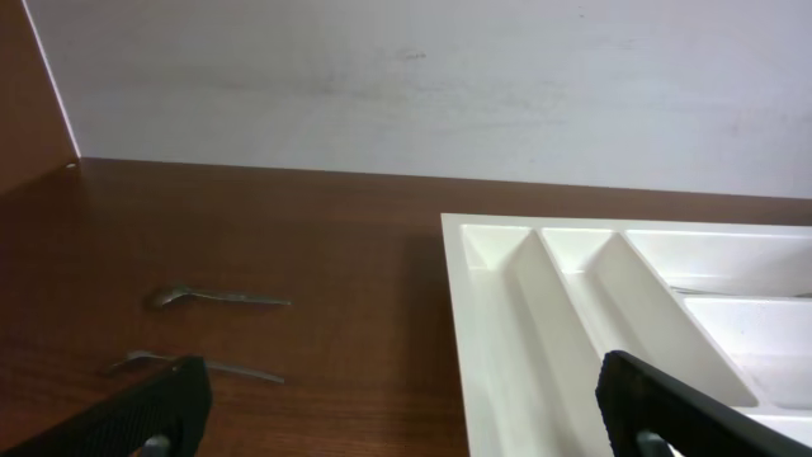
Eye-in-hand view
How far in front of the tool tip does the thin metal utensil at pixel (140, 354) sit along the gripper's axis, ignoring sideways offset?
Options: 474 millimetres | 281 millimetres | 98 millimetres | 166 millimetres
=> 166 millimetres
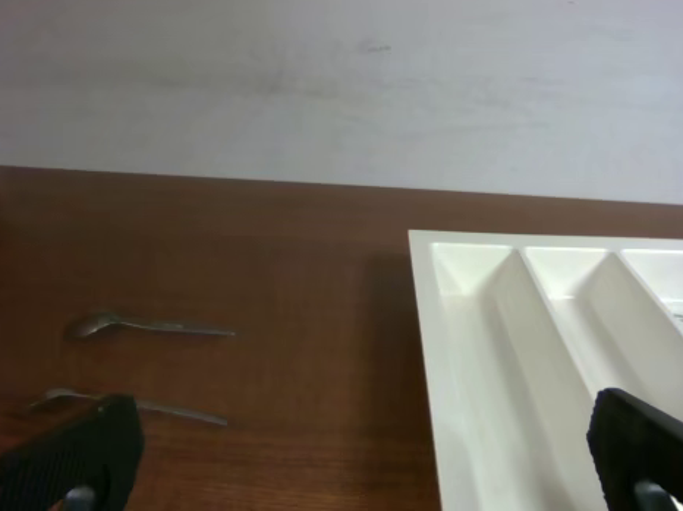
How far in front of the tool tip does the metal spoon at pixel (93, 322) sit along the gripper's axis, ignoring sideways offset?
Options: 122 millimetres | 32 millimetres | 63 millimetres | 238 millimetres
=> 238 millimetres
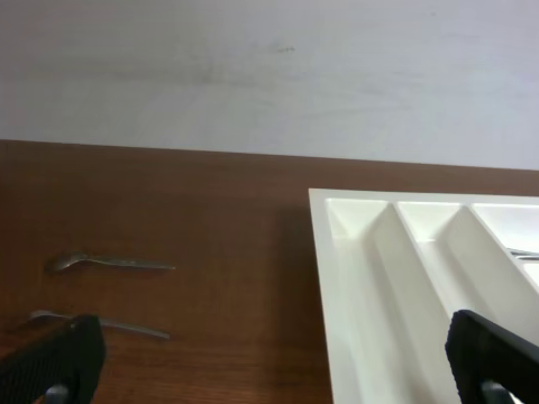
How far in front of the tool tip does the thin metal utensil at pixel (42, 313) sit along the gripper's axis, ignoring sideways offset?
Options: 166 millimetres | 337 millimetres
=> 166 millimetres
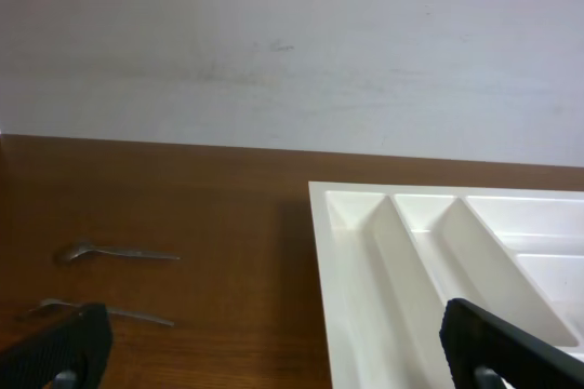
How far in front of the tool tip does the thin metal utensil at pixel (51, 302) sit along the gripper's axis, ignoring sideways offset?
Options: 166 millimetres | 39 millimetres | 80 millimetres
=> 166 millimetres
